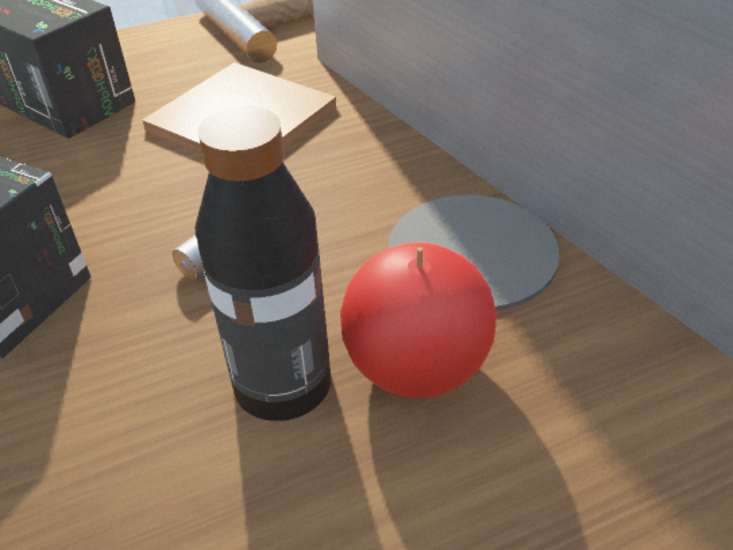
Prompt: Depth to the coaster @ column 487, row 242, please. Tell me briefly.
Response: 44.2 centimetres, roughly.

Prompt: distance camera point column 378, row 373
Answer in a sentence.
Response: The camera is 33.6 centimetres from point column 378, row 373.

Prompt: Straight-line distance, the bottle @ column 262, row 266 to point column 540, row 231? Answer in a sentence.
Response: That's roughly 21.3 centimetres.

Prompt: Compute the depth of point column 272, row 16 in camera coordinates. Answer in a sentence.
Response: I'd say 64.6 centimetres.

